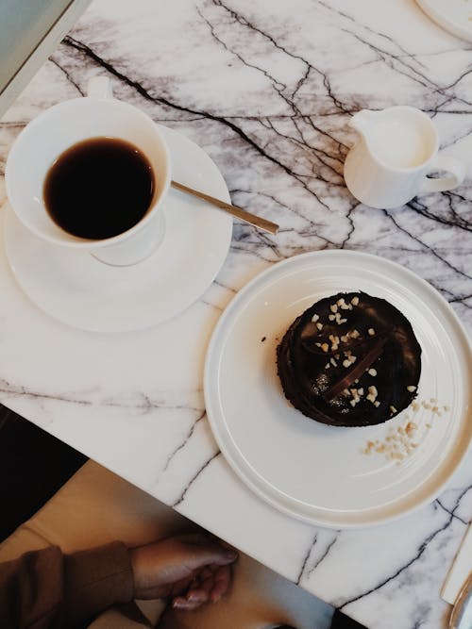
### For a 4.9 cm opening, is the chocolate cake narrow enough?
Nope.

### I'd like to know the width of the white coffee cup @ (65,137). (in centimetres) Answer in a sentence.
It measures about 9 cm.

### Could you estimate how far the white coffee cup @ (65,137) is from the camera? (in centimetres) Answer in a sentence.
I'd say 46 cm.

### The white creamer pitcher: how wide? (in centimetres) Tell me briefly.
Just about 7 cm.

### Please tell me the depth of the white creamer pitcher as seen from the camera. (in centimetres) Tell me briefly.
Estimated at 48 cm.

